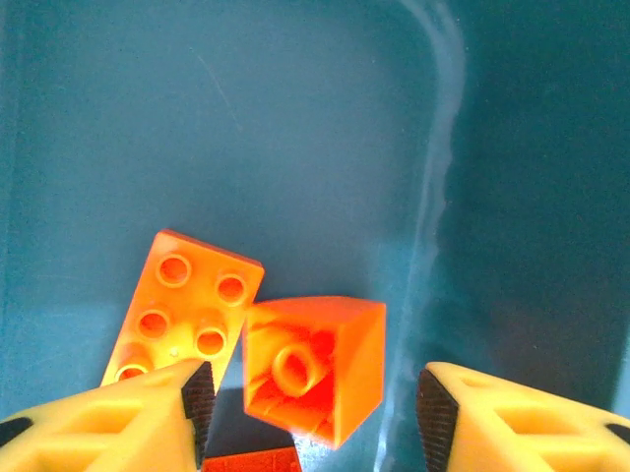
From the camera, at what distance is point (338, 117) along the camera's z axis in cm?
11.9

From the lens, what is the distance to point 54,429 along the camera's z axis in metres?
0.060

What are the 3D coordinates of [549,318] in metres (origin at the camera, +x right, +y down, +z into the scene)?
(0.058, 0.020, 0.093)

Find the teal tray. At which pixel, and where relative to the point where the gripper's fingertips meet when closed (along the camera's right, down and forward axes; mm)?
(295, 118), offset (-6, -70, 23)

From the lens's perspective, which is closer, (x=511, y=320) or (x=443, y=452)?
(x=443, y=452)

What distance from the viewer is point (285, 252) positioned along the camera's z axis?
12.1 centimetres

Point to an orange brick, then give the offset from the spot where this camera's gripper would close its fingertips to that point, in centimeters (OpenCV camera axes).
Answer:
(315, 366), offset (0.0, -0.1, 0.8)

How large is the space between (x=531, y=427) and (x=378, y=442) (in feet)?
0.255

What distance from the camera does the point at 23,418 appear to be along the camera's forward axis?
6.3cm

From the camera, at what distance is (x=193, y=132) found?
0.111 metres

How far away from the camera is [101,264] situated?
11.0cm

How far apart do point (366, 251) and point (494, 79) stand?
0.065 meters

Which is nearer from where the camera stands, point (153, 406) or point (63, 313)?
point (153, 406)

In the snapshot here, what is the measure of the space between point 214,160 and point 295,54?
0.040 metres

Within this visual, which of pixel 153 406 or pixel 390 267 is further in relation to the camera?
pixel 390 267

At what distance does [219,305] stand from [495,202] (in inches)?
3.35

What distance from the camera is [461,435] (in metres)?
0.070

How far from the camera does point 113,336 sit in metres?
0.114

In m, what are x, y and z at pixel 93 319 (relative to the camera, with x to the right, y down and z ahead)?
(-0.063, 0.024, 0.112)
